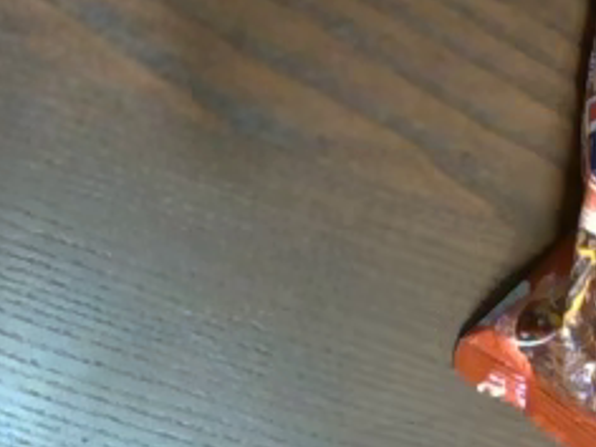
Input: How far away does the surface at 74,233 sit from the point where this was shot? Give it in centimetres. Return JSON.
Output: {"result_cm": 23.7}
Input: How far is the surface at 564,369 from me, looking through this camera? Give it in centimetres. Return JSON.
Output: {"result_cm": 22.5}
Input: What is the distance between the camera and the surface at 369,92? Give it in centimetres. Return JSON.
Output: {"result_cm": 24.0}
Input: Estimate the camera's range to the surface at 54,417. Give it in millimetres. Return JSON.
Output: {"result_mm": 243}
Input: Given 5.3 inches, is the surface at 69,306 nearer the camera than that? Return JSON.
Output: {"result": false}
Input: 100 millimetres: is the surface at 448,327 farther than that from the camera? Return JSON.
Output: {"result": true}
